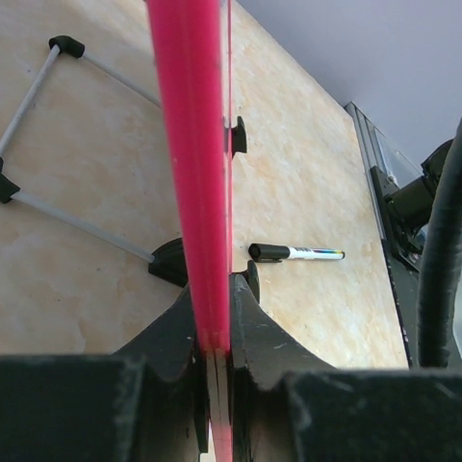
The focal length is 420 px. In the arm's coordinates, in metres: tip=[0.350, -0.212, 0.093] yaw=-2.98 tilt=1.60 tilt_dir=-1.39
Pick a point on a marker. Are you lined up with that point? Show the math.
Marker: at (266, 254)
Spot straight below the gripper: (117, 361)
Error right in the picture ≈ 0.106 m
Error up in the picture ≈ 0.116 m
Picture right, in the arm's axes = (cos(yaw), sin(yaw)) = (cos(-2.98), sin(-2.98)) = (-0.987, -0.161)
Picture up, in the arm's axes = (-sin(yaw), cos(yaw)) = (0.161, -0.987)
Move = error right × picture right + error up × picture up = 0.106 × (-0.987, -0.161) + 0.116 × (0.161, -0.987) = (-0.086, -0.132) m
Target = tip + move = (0.350, -0.212) + (-0.086, -0.132) = (0.264, -0.344) m
Distance to move = √((-0.086)² + (-0.132)²) = 0.158 m
Lined up (within 0.02 m)? 0.158 ≥ 0.02, so no
